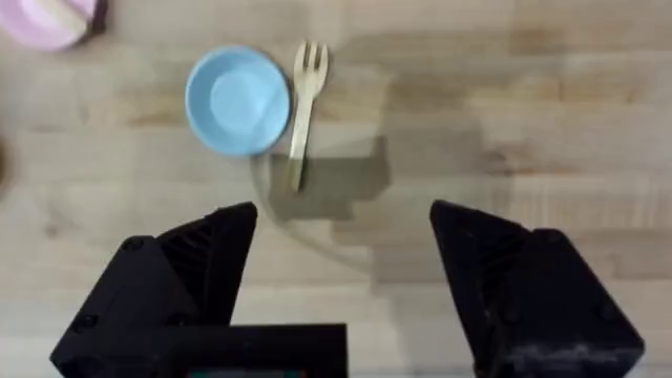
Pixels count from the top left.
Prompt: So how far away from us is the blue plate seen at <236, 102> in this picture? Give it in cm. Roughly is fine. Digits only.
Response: 29

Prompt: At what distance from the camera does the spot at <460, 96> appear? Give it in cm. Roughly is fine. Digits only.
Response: 30

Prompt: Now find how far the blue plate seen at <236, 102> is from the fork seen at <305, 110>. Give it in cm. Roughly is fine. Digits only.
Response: 5

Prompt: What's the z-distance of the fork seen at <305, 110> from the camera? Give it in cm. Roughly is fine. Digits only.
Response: 29

